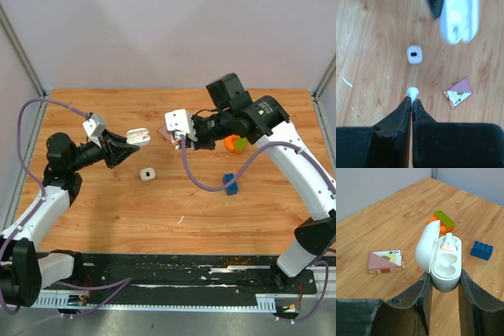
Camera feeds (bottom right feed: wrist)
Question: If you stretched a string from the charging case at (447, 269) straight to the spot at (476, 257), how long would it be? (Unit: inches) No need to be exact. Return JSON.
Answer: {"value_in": 16}

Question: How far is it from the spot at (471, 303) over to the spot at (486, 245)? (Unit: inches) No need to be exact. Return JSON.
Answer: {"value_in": 17}

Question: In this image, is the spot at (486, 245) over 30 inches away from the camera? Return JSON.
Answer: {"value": false}

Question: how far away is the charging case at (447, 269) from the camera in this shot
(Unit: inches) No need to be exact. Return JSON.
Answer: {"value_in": 5}

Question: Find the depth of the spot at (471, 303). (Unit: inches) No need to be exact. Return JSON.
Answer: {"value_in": 3}

